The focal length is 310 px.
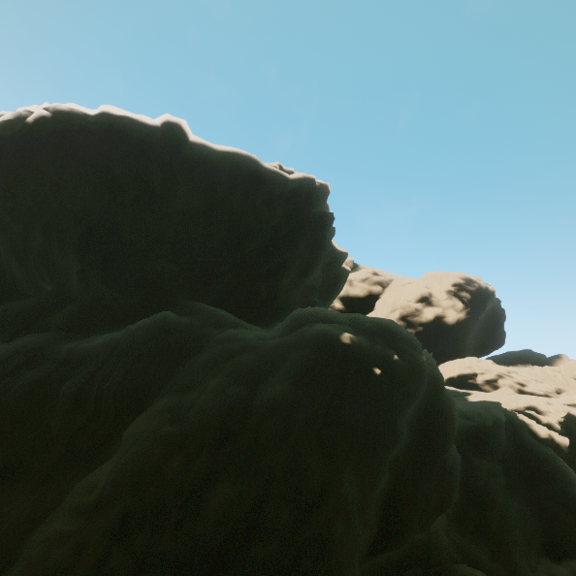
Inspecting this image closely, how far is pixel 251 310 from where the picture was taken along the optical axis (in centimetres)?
2886

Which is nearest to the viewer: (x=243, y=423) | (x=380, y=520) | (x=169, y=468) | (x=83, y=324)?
(x=169, y=468)

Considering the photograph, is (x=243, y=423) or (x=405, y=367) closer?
(x=243, y=423)

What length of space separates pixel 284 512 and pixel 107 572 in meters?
6.29

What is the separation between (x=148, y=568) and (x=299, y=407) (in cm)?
721

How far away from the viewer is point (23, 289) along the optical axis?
93.8 ft

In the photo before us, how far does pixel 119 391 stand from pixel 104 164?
64.2ft

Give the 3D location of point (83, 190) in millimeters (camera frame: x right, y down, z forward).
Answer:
(-16600, -7892, 25629)

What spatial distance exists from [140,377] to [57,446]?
18.3ft

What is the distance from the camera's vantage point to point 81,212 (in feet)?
83.8

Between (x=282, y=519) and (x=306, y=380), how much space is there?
207 inches

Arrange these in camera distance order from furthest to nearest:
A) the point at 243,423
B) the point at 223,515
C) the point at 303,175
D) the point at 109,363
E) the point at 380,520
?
the point at 303,175 > the point at 109,363 > the point at 380,520 > the point at 243,423 > the point at 223,515

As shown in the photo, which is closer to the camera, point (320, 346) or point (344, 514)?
point (344, 514)

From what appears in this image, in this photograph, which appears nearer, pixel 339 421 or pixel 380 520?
pixel 339 421

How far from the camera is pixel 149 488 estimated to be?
11.3 metres

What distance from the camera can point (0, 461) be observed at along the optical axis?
16412 millimetres

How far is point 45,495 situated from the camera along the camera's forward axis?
1534 cm

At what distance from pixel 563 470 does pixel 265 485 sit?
81.4 feet

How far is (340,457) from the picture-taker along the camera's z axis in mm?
11597

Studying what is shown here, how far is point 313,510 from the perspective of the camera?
10.1 metres

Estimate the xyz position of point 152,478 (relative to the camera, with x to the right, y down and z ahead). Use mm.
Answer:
(-5123, 7234, 11622)

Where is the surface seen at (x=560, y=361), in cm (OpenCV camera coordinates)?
(6231, 1685, 7004)

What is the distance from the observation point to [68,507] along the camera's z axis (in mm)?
12543
